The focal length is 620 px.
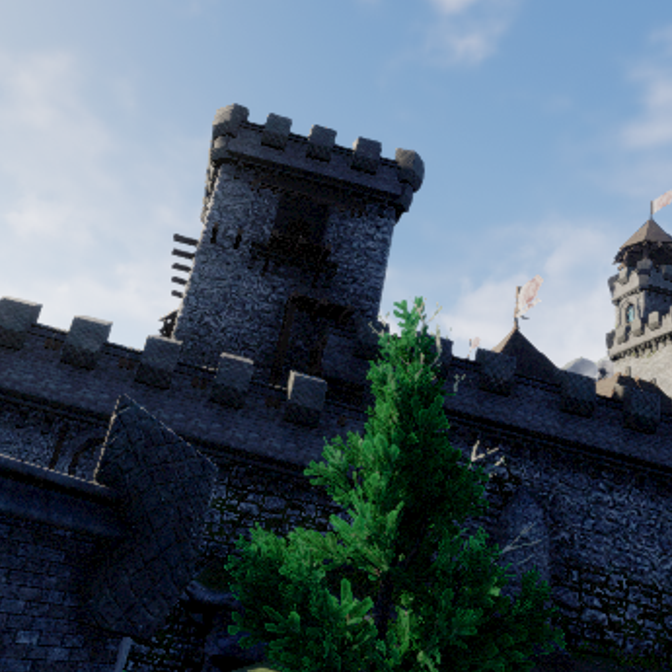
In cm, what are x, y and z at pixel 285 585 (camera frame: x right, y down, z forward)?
(-47, 217, 547)

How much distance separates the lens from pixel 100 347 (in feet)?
75.5

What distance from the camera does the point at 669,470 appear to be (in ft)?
104

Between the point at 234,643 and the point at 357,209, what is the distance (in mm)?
22813

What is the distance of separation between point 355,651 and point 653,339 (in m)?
76.3

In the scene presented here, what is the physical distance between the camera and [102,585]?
19.3ft

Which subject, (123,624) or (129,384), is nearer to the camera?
(123,624)

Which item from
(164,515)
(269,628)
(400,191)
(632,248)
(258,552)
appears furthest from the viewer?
(632,248)

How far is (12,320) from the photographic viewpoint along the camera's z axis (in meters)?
22.3

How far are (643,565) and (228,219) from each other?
979 inches

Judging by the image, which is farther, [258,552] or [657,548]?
[657,548]

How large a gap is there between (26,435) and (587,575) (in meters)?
24.4

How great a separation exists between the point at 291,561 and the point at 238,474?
19211 millimetres

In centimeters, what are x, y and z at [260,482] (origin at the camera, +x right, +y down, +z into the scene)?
(-308, 567, 2413)

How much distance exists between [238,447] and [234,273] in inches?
422

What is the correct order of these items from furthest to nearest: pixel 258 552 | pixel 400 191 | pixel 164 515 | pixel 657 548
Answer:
1. pixel 400 191
2. pixel 657 548
3. pixel 164 515
4. pixel 258 552

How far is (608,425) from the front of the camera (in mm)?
31517

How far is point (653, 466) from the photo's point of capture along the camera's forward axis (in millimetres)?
31522

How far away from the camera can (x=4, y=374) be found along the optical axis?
22164 millimetres

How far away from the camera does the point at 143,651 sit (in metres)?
21.3

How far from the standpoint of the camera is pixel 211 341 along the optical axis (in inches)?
1180

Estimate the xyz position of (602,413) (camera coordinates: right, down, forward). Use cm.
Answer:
(1191, 358, 3163)

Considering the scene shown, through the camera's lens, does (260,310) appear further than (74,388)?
Yes
